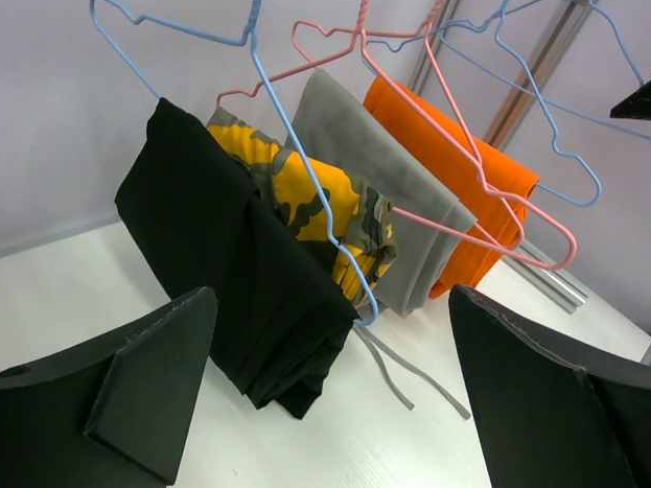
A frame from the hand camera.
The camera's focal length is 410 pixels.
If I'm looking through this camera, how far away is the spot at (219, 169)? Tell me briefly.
Around 35.9 centimeters.
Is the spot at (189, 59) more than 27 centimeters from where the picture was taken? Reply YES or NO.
YES
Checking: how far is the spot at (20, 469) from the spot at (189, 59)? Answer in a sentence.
That's roughly 63.1 centimeters.
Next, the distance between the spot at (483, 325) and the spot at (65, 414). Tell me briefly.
About 10.1 centimeters apart.
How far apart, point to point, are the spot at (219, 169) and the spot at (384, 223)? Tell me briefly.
Somewhere around 15.1 centimeters.
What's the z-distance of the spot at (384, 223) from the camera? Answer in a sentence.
It's 35.1 centimeters away.
